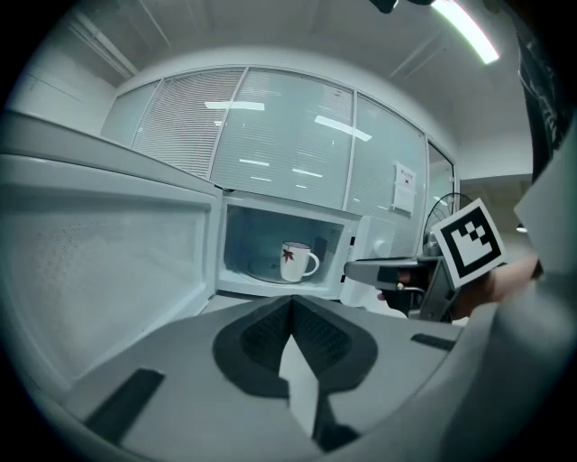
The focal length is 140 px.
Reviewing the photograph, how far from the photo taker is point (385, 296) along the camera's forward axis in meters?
0.173

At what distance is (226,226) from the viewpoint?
0.294 meters

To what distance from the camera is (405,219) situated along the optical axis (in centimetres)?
115.3

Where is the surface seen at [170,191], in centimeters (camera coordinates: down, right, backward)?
(-4.4, -13.5, -12.4)

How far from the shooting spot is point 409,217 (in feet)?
3.804

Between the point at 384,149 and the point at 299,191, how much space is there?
0.978m

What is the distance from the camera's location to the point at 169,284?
147mm

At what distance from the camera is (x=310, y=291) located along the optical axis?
0.326 meters

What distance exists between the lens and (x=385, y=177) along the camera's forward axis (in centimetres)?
106.8

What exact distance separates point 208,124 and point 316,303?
137.2 centimetres

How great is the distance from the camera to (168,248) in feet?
0.469

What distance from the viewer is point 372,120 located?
0.992 meters

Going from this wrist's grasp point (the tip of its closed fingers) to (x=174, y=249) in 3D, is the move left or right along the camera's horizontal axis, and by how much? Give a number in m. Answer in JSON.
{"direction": "left", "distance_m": 0.167}

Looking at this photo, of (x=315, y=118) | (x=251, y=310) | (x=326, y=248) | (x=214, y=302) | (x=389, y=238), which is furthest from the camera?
(x=315, y=118)

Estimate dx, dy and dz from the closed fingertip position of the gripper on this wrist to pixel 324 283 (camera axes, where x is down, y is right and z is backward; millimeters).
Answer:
(94, 89, -242)

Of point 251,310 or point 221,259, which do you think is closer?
point 251,310

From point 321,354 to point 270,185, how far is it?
0.992 m

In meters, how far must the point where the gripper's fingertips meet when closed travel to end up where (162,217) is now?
0.172

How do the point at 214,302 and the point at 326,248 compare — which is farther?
the point at 326,248

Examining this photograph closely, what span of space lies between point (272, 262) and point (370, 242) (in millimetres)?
319

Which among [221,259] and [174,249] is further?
[221,259]

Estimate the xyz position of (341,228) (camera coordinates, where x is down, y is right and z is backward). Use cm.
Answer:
(-0.4, 13.2, -32.9)

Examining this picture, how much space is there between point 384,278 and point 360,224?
0.199m

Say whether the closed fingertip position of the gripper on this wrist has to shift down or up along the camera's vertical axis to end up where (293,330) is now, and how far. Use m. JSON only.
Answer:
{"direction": "down", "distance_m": 0.029}

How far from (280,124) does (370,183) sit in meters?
0.901

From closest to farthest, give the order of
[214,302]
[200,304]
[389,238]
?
[200,304] < [214,302] < [389,238]

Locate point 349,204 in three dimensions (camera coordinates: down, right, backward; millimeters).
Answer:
(-212, 497, -1049)
